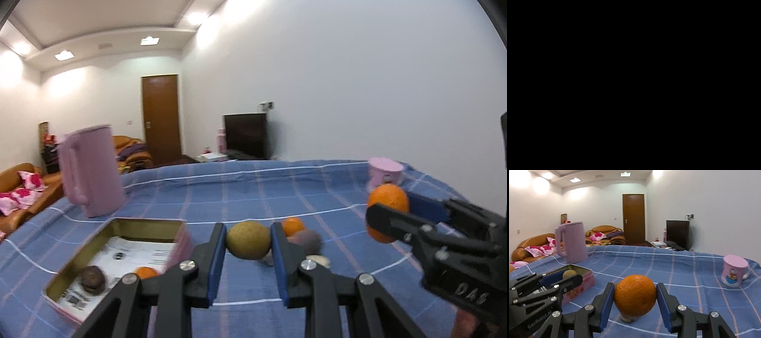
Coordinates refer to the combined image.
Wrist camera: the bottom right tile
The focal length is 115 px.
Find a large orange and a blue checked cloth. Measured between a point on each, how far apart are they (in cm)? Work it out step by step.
Large orange: at (635, 295), depth ≈ 10.2 cm
Blue checked cloth: at (689, 269), depth ≈ 41.6 cm
Offset across the image ≈ 21.8 cm
Depth offset = 41.6 - 10.2 = 31.4 cm
Distance = √(offset across the image² + depth offset²) = √(21.8² + 31.4²) = 38.2 cm
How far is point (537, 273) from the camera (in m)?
0.400
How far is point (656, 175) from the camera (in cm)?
279.8
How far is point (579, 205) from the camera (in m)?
3.936
